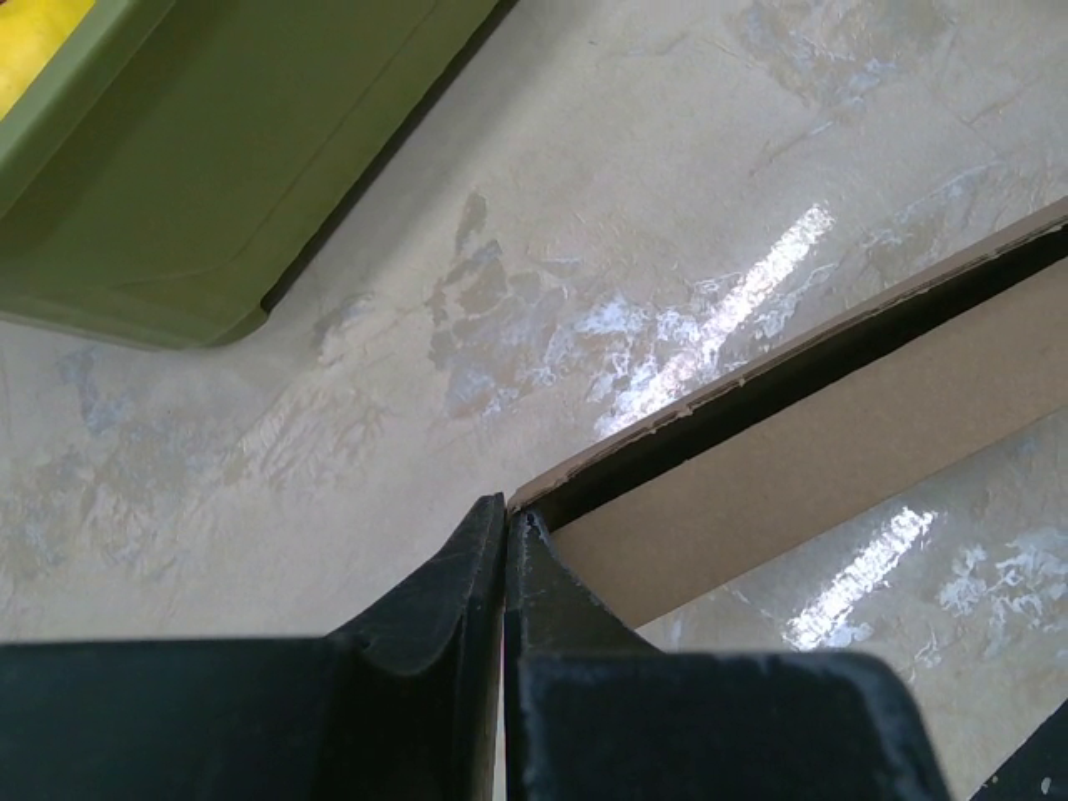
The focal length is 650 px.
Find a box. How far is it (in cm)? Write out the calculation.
Position in the image: (952, 359)
Endpoints: (785, 345), (870, 506)
Span in pixels = √((870 − 785)² + (506 − 345)²) = 182 px
Physical span ≈ 4.3 cm
Depth = focal length × physical span / span in pixels = 650 × 4.3 / 182 = 15.4 cm
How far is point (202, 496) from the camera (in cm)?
34.0
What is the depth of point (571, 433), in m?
0.30
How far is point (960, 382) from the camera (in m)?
0.15
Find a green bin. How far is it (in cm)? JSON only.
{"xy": [191, 134], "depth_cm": 22.7}
